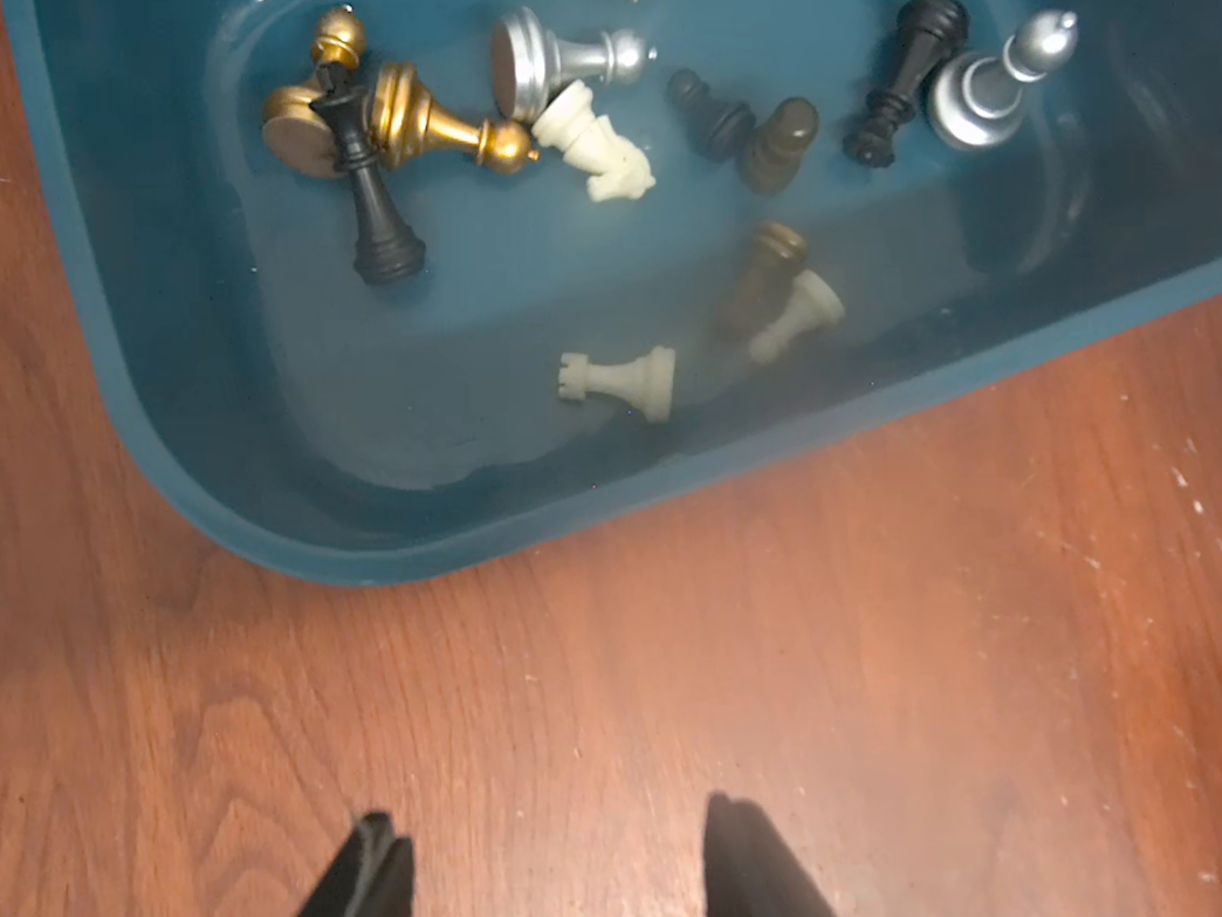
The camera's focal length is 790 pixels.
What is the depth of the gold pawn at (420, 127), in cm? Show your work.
Actual size ≈ 3.7 cm
Edge pixels: (371, 99), (503, 174)
Apparent size = √((503 − 371)² + (174 − 99)²) = 152 px
Depth = focal length × actual size ÷ apparent size = 790 × 3.7 ÷ 152 = 19.2 cm
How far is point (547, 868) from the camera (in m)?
0.195
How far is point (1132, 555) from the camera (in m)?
0.210
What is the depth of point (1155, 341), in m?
0.216
